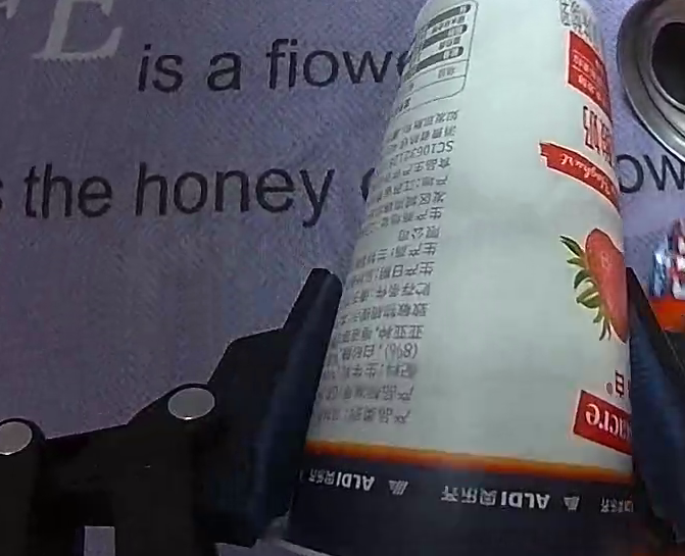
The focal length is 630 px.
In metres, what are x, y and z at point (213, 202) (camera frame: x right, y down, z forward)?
(-0.031, -0.017, 0.147)

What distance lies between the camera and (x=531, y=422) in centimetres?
7.7

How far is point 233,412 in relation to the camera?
0.09 meters

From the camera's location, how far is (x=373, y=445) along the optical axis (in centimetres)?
8.0

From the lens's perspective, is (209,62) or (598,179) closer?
(598,179)

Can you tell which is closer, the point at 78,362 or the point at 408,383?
the point at 408,383

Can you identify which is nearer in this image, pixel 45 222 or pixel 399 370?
pixel 399 370

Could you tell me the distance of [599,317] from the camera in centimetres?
8.5

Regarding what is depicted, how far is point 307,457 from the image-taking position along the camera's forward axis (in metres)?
0.09

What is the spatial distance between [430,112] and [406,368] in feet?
0.14

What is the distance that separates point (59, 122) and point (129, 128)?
0.068ft

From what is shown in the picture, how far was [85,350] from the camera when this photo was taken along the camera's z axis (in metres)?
0.14

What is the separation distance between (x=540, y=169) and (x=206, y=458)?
0.06 m

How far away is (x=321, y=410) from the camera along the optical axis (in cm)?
9.1

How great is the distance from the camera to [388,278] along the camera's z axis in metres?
0.09

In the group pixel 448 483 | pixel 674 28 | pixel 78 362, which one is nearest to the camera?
pixel 448 483

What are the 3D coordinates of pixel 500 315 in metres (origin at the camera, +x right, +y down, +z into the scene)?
(0.021, 0.005, 0.081)

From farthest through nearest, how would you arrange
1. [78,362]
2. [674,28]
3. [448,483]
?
[78,362] > [674,28] > [448,483]

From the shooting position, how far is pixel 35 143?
0.15 metres

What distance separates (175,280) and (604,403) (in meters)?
0.10

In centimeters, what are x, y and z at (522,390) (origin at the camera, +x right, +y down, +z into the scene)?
(2.2, 1.5, 7.8)

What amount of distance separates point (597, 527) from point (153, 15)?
0.16 m

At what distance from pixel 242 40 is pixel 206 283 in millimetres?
63
